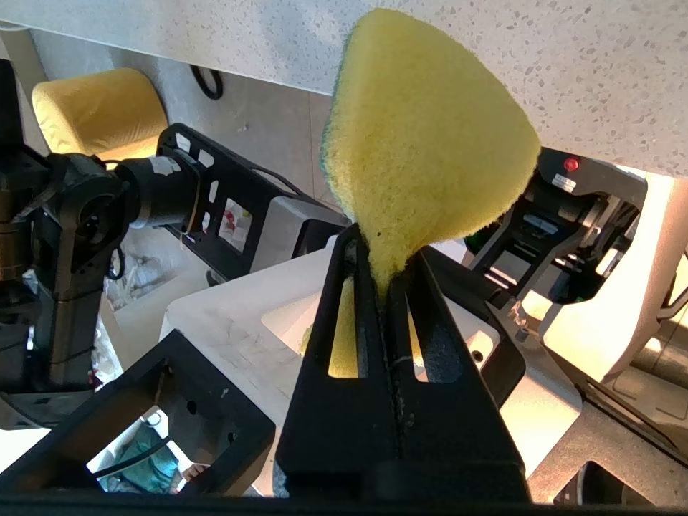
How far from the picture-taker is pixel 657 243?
0.864 meters

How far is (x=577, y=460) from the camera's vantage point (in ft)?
1.295

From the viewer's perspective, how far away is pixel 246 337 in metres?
0.299

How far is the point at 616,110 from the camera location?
10.24 inches

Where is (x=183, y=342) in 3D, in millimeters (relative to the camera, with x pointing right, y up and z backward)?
(-99, -52, -281)

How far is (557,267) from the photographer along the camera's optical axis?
3.635ft

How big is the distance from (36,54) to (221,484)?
11.954ft

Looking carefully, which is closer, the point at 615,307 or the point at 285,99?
the point at 615,307

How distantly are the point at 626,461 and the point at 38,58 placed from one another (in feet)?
12.238

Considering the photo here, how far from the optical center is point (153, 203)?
550 mm

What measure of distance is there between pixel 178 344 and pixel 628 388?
48.75 inches

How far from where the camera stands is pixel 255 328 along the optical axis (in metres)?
0.311

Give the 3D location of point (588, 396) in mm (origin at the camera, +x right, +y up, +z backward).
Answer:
(200, -114, -381)

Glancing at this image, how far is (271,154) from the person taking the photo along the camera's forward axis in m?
1.835

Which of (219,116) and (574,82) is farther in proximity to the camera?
(219,116)

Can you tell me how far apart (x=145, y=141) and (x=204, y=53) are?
6.312ft

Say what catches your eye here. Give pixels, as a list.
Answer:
- sponge (430,129)

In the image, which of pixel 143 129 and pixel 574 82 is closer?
pixel 574 82
